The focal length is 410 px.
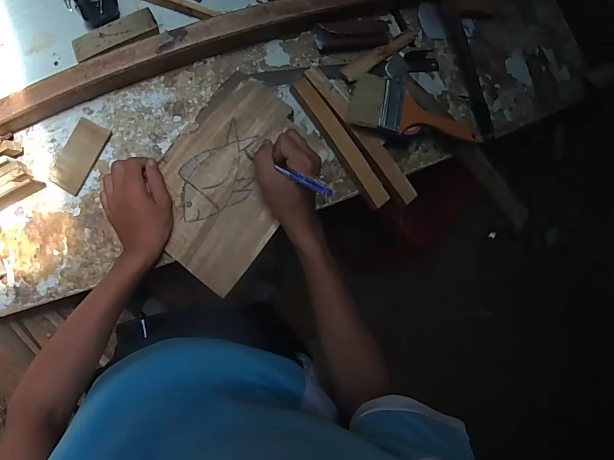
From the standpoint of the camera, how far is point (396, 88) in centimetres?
49.8

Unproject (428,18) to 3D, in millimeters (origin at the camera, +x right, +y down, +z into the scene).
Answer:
(215, -334, 580)

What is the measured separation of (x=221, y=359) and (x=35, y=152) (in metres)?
0.367

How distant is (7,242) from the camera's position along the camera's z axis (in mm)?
436

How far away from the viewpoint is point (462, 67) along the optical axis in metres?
0.583

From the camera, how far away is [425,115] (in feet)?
1.655

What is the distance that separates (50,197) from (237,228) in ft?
0.822

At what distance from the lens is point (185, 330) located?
1.261 metres

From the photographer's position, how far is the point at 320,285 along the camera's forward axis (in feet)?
1.419

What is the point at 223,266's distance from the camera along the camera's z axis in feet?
1.567

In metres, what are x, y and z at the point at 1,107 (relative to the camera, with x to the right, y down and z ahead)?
(-0.380, -0.153, 0.388)

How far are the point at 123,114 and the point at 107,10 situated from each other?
0.164 meters

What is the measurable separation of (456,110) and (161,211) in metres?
0.459

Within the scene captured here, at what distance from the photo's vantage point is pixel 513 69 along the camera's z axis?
634mm

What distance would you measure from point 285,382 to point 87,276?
28.0 centimetres

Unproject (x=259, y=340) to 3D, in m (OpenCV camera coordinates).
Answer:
(-0.138, 0.349, 1.237)

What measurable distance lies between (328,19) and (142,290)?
103.0 centimetres

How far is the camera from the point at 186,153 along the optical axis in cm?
46.9
